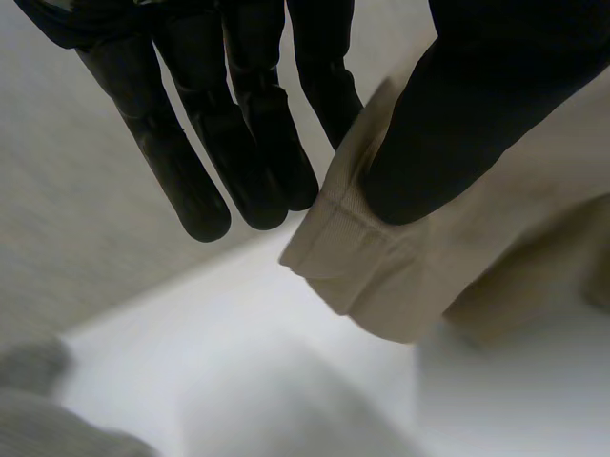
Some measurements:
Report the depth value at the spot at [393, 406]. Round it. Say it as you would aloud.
eight inches

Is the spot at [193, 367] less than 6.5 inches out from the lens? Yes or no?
no

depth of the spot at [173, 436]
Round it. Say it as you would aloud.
nine inches

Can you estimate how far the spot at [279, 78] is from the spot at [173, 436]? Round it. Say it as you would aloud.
twenty-two inches

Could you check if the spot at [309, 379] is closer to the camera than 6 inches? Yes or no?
no

